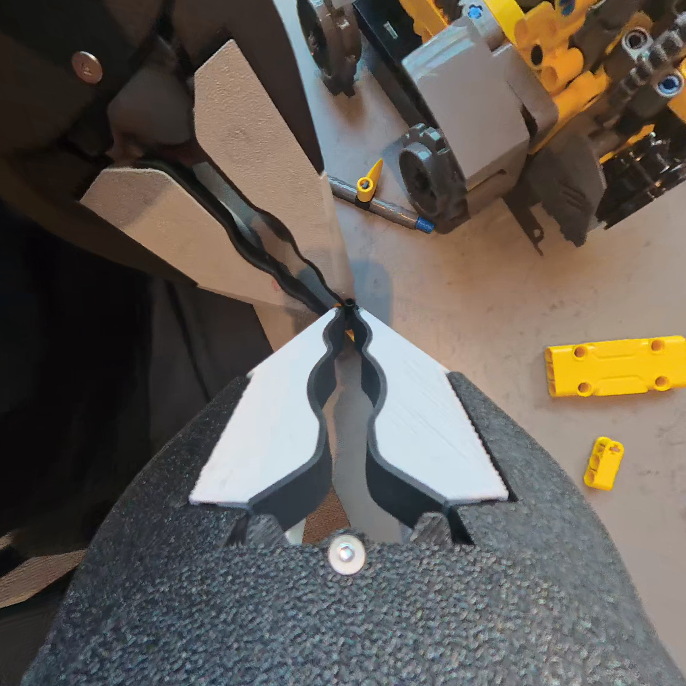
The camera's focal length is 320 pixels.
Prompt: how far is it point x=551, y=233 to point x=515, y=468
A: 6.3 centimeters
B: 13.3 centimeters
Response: B: 13.3 centimeters

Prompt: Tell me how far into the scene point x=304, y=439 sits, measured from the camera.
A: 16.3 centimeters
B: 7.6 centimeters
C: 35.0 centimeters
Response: B: 7.6 centimeters

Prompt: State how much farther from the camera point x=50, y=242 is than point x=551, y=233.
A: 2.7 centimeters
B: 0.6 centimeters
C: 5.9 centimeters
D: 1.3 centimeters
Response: C: 5.9 centimeters

